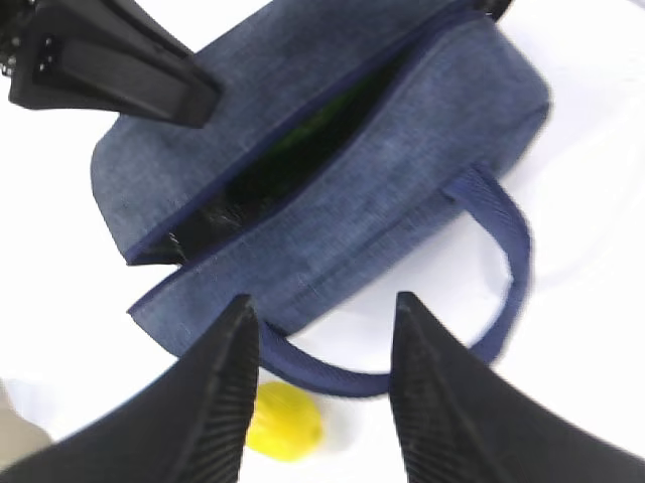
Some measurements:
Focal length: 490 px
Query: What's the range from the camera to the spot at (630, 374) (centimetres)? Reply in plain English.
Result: Looking through the camera, the spot at (630, 374) is about 24.2 cm away.
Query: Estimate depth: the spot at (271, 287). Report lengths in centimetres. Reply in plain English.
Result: From the viewpoint of this photo, the spot at (271, 287) is 19.9 cm away.
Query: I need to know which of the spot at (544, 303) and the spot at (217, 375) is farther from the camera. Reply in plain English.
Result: Between the spot at (544, 303) and the spot at (217, 375), the greater distance from the camera belongs to the spot at (544, 303).
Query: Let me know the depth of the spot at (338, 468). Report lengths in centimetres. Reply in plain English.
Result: From the lens, the spot at (338, 468) is about 34.0 cm away.
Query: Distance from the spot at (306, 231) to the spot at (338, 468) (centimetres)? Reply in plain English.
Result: The actual distance between the spot at (338, 468) and the spot at (306, 231) is close to 22.1 cm.
